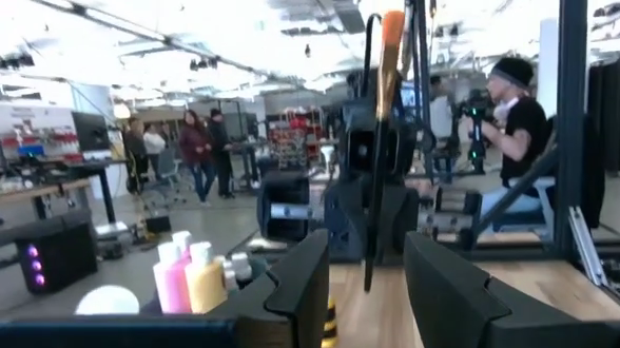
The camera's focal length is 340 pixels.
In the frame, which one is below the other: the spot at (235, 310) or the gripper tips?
In the frame, the spot at (235, 310) is below the gripper tips.
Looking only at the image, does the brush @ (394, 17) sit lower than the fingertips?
Nope.
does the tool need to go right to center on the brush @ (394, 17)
Yep.
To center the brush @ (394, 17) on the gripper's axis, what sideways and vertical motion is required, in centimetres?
It's 1.7 centimetres right and 8.0 centimetres up.
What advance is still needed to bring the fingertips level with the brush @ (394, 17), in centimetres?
9.2 centimetres from the fingertips.
